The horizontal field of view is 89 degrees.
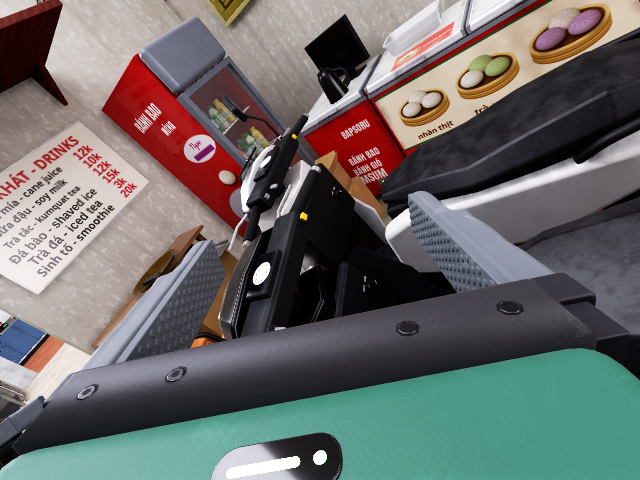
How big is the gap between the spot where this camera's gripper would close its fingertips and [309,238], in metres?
0.98

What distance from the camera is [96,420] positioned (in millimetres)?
64

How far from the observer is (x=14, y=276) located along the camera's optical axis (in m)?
1.63

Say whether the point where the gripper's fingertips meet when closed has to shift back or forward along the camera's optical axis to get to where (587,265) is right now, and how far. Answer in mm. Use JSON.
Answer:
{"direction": "forward", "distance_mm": 338}

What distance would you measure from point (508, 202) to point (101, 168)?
2.20 meters

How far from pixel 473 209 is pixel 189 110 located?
1593mm

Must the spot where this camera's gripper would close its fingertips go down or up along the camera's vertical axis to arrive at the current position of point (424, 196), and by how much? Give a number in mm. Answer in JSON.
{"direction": "up", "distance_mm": 20}

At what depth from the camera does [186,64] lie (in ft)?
5.86

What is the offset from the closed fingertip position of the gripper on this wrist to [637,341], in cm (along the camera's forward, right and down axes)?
(26.2, 44.0, 14.1)

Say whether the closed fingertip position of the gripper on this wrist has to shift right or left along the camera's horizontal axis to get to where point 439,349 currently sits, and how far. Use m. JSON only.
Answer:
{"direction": "right", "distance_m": 0.026}

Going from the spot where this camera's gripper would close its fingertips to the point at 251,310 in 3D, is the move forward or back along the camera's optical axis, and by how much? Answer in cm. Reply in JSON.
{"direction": "forward", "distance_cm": 50.0}

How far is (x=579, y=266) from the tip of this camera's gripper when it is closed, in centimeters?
55.0

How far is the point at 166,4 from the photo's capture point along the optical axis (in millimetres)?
2591

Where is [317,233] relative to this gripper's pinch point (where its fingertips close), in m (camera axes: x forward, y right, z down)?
(1.016, -0.005, -0.022)

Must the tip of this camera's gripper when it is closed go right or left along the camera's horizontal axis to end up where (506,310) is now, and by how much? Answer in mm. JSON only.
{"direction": "right", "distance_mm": 41}

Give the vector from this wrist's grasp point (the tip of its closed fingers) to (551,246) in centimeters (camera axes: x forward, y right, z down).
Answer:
(39.2, 41.4, 1.4)

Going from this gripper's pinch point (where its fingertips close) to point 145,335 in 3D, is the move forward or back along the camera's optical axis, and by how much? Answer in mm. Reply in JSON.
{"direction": "back", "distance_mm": 75}

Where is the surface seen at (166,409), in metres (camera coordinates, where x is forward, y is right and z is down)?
(0.062, -0.029, 0.032)

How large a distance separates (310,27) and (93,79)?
150.1 centimetres

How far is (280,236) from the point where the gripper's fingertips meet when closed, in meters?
0.59
